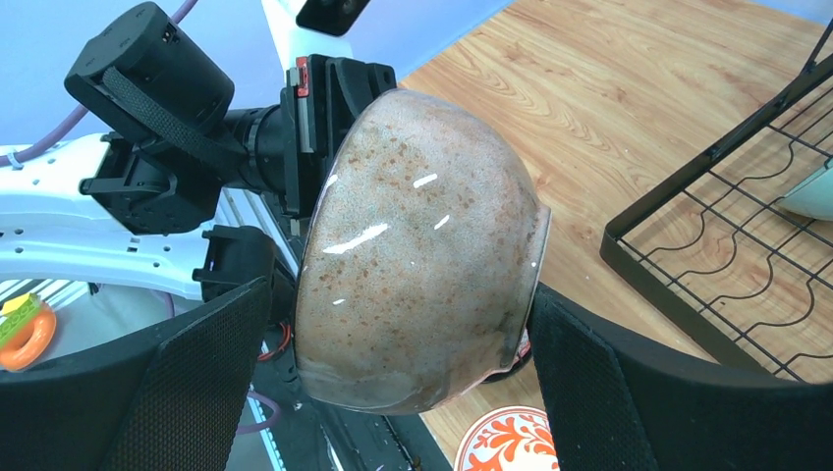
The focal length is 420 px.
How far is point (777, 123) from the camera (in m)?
0.493
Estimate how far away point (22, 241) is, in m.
0.364
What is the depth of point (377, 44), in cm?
71.1
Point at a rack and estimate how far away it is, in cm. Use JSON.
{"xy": [718, 255], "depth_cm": 43.4}
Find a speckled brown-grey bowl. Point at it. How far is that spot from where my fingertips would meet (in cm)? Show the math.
Where the fingertips would meet: pixel (395, 288), depth ≈ 14.9 cm
Speckled brown-grey bowl: pixel (420, 267), depth ≈ 11.9 cm
Ahead = object depth - fingertip depth = 11.9 - 14.9 = -3.0 cm
Right of the fingertips ≈ 0.8 cm
Down from the fingertips ≈ -1.0 cm
Straight-line distance = sqrt(ahead^2 + right^2 + down^2) = sqrt((-3.0)^2 + 0.8^2 + (-1.0)^2) = 3.3 cm
